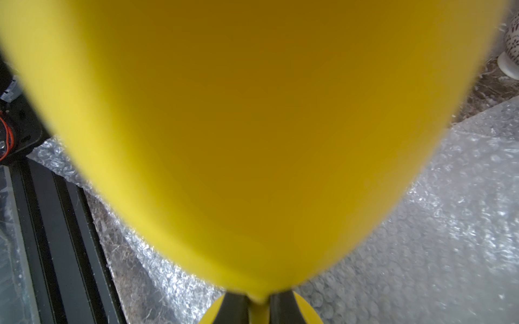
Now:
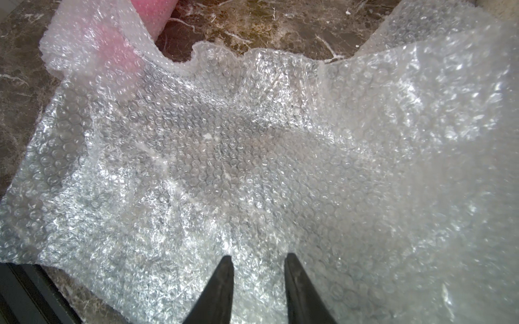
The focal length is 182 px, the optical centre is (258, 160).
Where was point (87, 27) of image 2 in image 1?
out of view
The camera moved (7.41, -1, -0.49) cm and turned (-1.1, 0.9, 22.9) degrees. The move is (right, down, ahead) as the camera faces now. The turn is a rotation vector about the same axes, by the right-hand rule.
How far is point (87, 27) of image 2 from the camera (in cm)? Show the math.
Match in image 1: out of view, so can't triangulate
Depth by eye ≈ 19.3 cm
